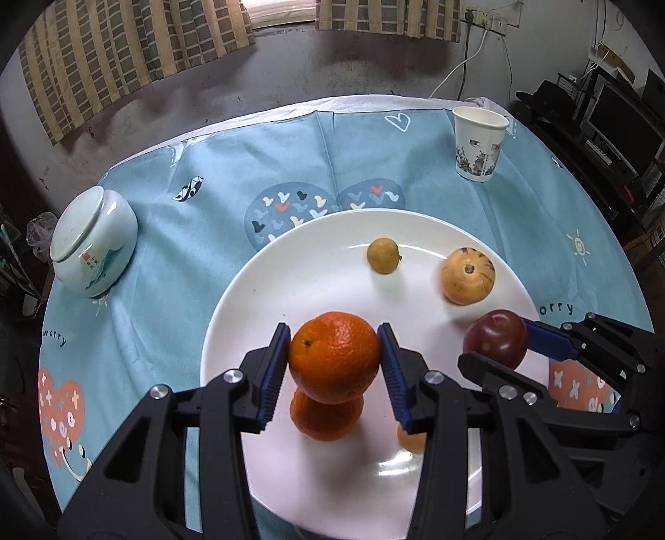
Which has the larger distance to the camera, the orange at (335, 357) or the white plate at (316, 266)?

The more distant is the white plate.

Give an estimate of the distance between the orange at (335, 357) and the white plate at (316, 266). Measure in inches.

approx 4.6 inches

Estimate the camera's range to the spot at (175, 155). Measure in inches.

Depth: 13.2 inches.

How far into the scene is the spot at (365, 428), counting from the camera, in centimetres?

14.6 centimetres, roughly.

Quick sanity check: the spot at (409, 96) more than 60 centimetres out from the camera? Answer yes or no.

Yes.

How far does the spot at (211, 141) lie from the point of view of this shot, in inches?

Looks like 13.4 inches.

